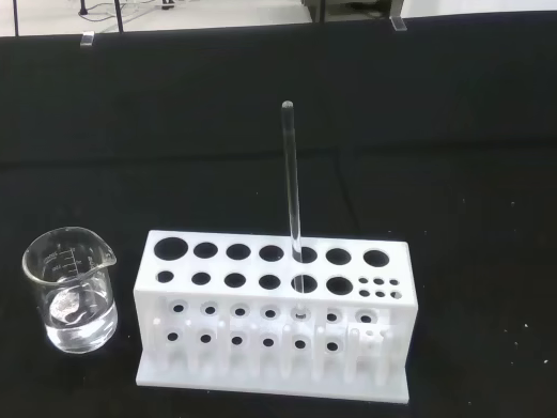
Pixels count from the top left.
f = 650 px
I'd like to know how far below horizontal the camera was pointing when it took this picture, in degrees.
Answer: 43 deg
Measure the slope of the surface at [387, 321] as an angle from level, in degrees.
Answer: 87 deg
